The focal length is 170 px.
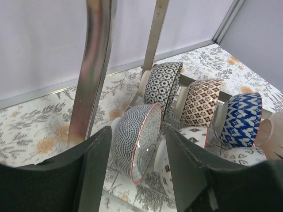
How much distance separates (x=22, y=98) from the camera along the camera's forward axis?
361 mm

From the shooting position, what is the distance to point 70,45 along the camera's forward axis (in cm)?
36.1

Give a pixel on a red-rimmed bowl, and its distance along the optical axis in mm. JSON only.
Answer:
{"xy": [133, 145], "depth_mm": 201}

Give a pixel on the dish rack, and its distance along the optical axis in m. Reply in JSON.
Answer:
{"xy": [95, 66], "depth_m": 0.136}

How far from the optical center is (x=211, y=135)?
0.38 meters

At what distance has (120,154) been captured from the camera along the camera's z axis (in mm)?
212

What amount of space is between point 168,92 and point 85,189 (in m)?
0.22

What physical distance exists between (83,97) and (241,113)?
244 mm

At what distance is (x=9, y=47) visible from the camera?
297 mm

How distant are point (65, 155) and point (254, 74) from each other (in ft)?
2.18

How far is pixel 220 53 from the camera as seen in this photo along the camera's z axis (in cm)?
62.9

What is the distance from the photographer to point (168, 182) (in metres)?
0.21

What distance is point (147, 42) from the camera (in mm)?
493

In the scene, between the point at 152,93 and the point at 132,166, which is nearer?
the point at 132,166

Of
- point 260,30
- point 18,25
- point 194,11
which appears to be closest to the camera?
point 18,25

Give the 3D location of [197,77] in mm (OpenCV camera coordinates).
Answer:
(163, -95, 515)

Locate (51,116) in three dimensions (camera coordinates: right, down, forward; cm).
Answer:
(-18.6, 1.6, 34.8)

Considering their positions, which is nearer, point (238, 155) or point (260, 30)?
point (238, 155)

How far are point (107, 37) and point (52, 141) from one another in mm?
264
